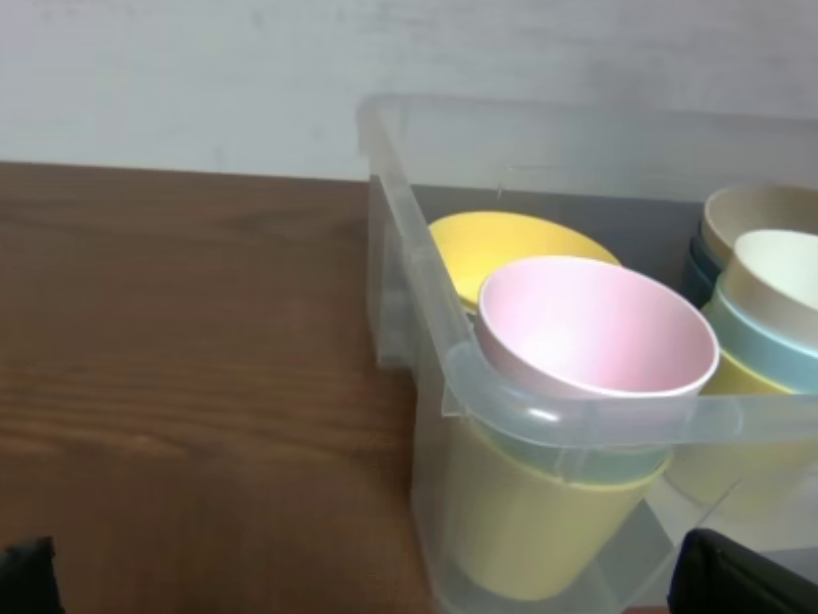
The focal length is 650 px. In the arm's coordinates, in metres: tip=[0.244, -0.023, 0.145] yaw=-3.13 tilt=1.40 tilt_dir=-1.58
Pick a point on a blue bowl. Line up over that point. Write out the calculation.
Blue bowl: pixel (813, 371)
Going straight down, the gripper lands: below the picture
Gap right in the picture ≈ 0.184 m
Gap up in the picture ≈ 0.136 m
Picture right, in the arm's axes = (cos(yaw), sin(yaw)) = (cos(-3.13), sin(-3.13)) = (-1.000, -0.012)
Picture up, in the arm's axes = (-sin(yaw), cos(yaw)) = (0.012, -1.000)
Move = gap right · picture right + gap up · picture up = 0.184 · (-1.000, -0.012) + 0.136 · (0.012, -1.000) = (-0.182, -0.138) m
Goal = tip + move = (0.244, -0.023) + (-0.182, -0.138) = (0.062, -0.161) m
Distance to move = √((-0.182)² + (-0.138)²) = 0.228 m
Already lined up (within 0.02 m)? 0.228 ≥ 0.02, so no
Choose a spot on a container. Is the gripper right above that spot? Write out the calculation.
Container: pixel (614, 171)
Going straight down, the gripper lands: below the picture
Gap right in the picture ≈ 0.177 m
Gap up in the picture ≈ 0.348 m
Picture right, in the arm's axes = (cos(yaw), sin(yaw)) = (cos(-3.13), sin(-3.13)) = (-1.000, -0.012)
Picture up, in the arm's axes = (-sin(yaw), cos(yaw)) = (0.012, -1.000)
Move = gap right · picture right + gap up · picture up = 0.177 · (-1.000, -0.012) + 0.348 · (0.012, -1.000) = (-0.173, -0.350) m
Goal = tip + move = (0.244, -0.023) + (-0.173, -0.350) = (0.071, -0.373) m
Distance to move = √((-0.173)² + (-0.350)²) = 0.390 m
Lined up (within 0.02 m)? 0.390 ≥ 0.02, so no
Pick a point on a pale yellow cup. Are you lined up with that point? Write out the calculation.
Pale yellow cup: pixel (531, 523)
Going straight down, the gripper lands: below the picture
Gap right in the picture ≈ 0.070 m
Gap up in the picture ≈ 0.081 m
Picture right, in the arm's axes = (cos(yaw), sin(yaw)) = (cos(-3.13), sin(-3.13)) = (-1.000, -0.012)
Picture up, in the arm's axes = (-sin(yaw), cos(yaw)) = (0.012, -1.000)
Move = gap right · picture right + gap up · picture up = 0.070 · (-1.000, -0.012) + 0.081 · (0.012, -1.000) = (-0.069, -0.082) m
Goal = tip + move = (0.244, -0.023) + (-0.069, -0.082) = (0.175, -0.105) m
Distance to move = √((-0.069)² + (-0.082)²) = 0.107 m
Lined up (within 0.02 m)? 0.107 ≥ 0.02, so no
